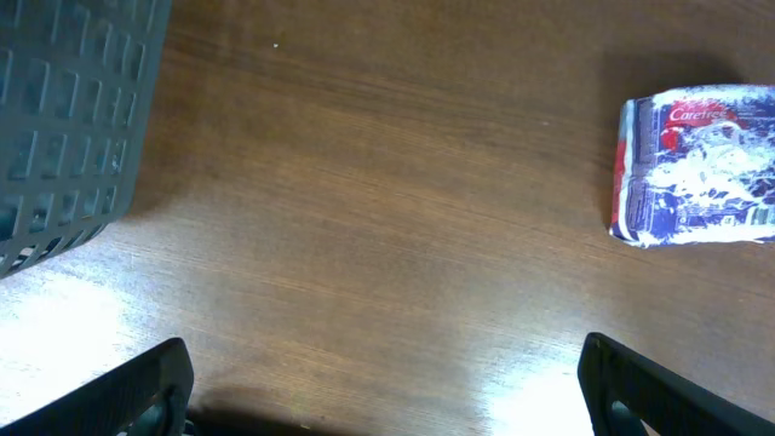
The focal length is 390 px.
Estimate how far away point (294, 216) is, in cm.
35.7
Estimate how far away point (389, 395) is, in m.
0.377
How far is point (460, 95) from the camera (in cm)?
34.9
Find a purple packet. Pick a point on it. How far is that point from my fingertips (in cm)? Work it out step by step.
Where the fingertips would meet: at (385, 358), depth ≈ 9.5 cm
Purple packet: at (695, 150), depth ≈ 30.4 cm
Ahead = object depth - fingertip depth = 30.4 - 9.5 = 20.9 cm
Right of the fingertips ≈ 24.0 cm
Down from the fingertips ≈ -8.7 cm
Total distance = √(ahead² + right² + down²) = √(20.9² + 24.0² + (-8.7)²) = 33.0 cm
